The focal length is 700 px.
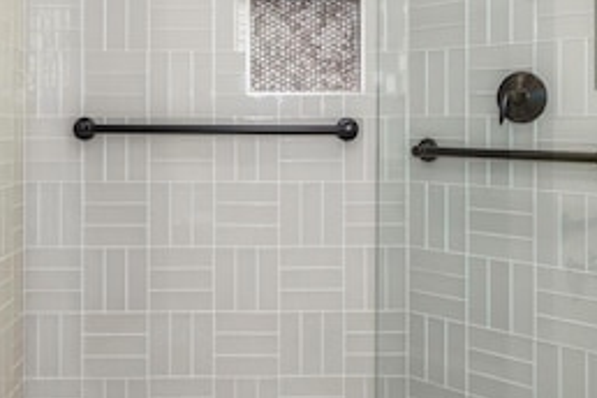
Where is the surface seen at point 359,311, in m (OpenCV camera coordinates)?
(0.18, 0.33, 2.18)

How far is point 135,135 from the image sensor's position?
2.09 meters

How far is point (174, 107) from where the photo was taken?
6.85ft

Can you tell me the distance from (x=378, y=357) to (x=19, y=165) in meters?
1.19

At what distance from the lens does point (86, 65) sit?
6.74 ft

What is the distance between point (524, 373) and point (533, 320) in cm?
14

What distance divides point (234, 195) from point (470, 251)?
2.32ft

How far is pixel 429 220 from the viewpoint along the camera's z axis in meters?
1.92

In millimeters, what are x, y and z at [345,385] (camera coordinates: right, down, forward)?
(140, 555, 2211)

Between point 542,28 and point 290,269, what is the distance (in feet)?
3.28

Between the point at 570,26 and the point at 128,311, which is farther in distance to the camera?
the point at 128,311

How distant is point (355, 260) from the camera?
217 cm

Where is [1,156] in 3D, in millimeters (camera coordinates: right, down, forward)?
(-813, -120, 1881)

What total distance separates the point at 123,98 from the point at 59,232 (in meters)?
0.45

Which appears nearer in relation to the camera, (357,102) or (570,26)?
(570,26)

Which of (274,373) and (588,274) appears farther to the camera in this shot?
(274,373)

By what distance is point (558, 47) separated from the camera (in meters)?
1.68

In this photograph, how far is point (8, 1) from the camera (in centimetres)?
187

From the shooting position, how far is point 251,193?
2133 mm

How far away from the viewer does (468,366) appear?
192cm

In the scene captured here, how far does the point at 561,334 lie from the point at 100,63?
146 cm
